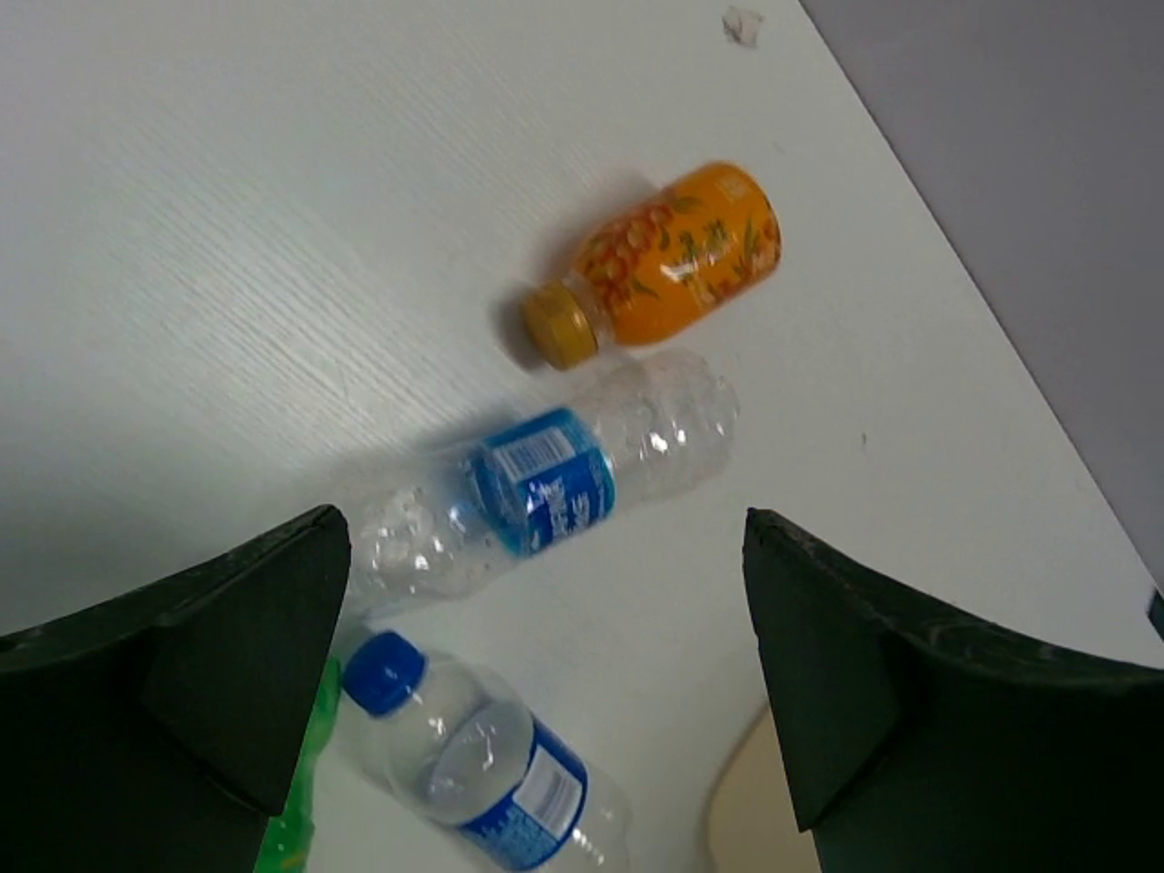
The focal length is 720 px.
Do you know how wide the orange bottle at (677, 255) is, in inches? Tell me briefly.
The orange bottle at (677, 255) is roughly 2.2 in across.
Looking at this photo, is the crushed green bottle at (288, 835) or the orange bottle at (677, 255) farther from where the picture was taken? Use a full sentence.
Comparing how far the crushed green bottle at (288, 835) and the orange bottle at (677, 255) are from the camera, the farther is the orange bottle.
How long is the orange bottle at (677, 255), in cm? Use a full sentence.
The estimated length of the orange bottle at (677, 255) is 12.1 cm.
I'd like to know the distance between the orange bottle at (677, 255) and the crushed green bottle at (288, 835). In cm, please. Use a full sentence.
The straight-line distance between the orange bottle at (677, 255) and the crushed green bottle at (288, 835) is 26.9 cm.
